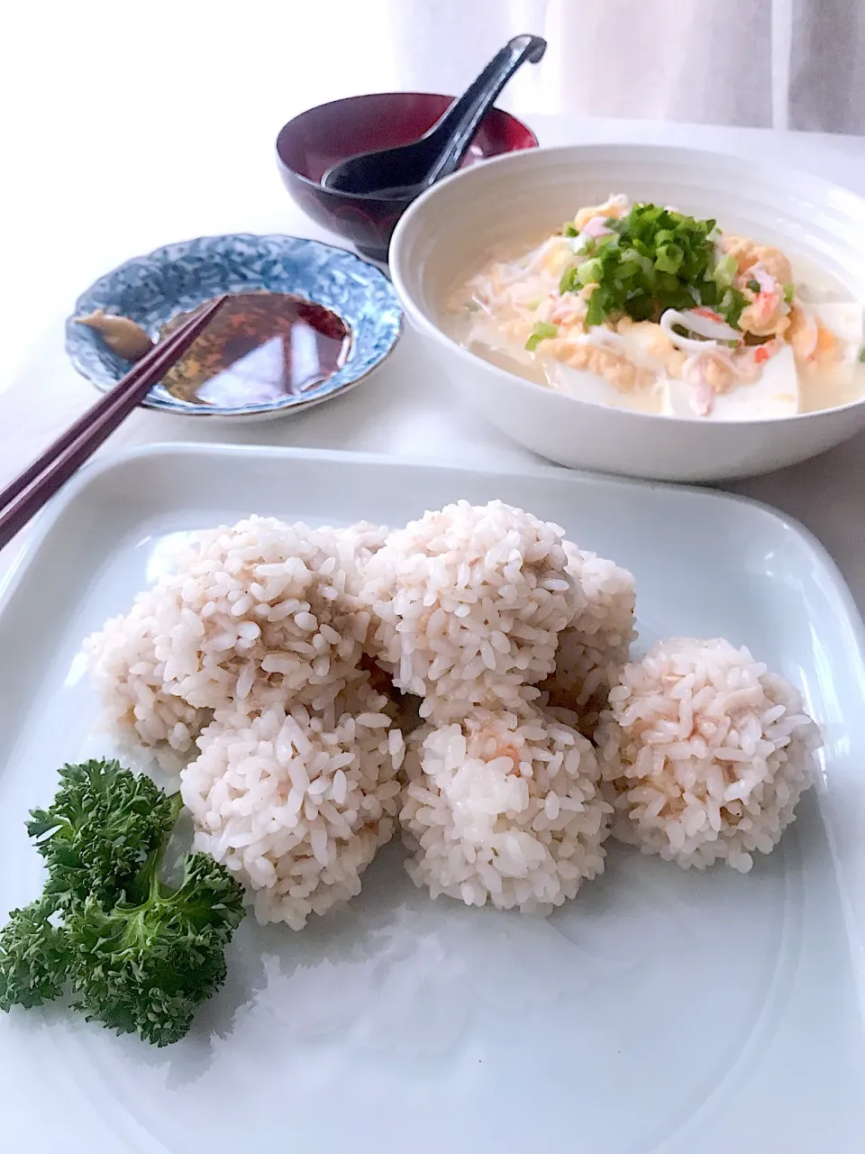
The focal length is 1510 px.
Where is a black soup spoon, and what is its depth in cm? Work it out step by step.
Location: (440, 137)
Edges: (357, 195), (546, 45)
Apparent span = sqrt((546 - 357)^2 + (195 - 45)^2) = 241 px
Actual span: about 10.3 cm
Depth = focal length * actual span / apparent span = 1510 * 10.3 / 241 = 64.5 cm
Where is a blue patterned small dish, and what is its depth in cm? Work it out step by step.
Location: (246, 275)
Edges: (68, 318), (398, 303)
Apparent span = sqrt((398 - 68)^2 + (318 - 303)^2) = 330 px
Actual span: about 12.9 cm
Depth = focal length * actual span / apparent span = 1510 * 12.9 / 330 = 59.0 cm
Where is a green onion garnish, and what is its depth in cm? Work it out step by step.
Location: (656, 269)
Edges: (564, 274), (735, 267)
Apparent span = sqrt((735 - 564)^2 + (274 - 267)^2) = 171 px
Actual span: about 6.2 cm
Depth = focal length * actual span / apparent span = 1510 * 6.2 / 171 = 54.7 cm
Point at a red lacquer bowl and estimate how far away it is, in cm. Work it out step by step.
Location: (365, 136)
Edges: (284, 182), (514, 118)
Apparent span = sqrt((514 - 284)^2 + (182 - 118)^2) = 239 px
Actual span: about 10.4 cm
Depth = focal length * actual span / apparent span = 1510 * 10.4 / 239 = 65.7 cm
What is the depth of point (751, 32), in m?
0.817
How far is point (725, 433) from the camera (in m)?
0.471
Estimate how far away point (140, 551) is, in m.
0.503
